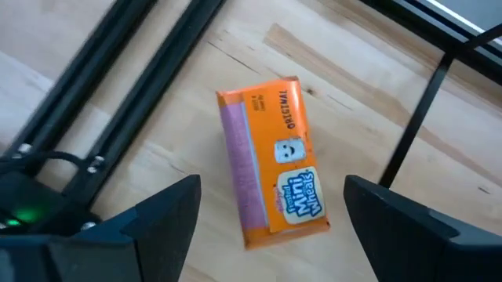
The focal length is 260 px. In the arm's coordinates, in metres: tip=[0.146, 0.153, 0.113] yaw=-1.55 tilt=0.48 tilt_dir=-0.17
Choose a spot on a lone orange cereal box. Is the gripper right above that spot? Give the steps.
Lone orange cereal box: at (273, 164)
Where the gripper would land: (275, 187)
Offset right in the image ~ -0.001 m
Offset up in the image ~ 0.010 m
Image right, in the arm's axes = (cos(yaw), sin(yaw)) = (cos(-1.55), sin(-1.55)) = (0.021, -1.000)
Image up, in the arm's axes = (-sin(yaw), cos(yaw)) = (1.000, 0.021)
Move = offset right * image right + offset up * image up = -0.001 * (0.021, -1.000) + 0.010 * (1.000, 0.021) = (0.010, 0.001) m
Target = tip + move = (0.146, 0.153) + (0.010, 0.001) = (0.156, 0.154) m
Length of the move = sqrt(0.010**2 + 0.001**2) = 0.010 m
Lined up (within 0.02 m)? 0.010 < 0.02, so yes
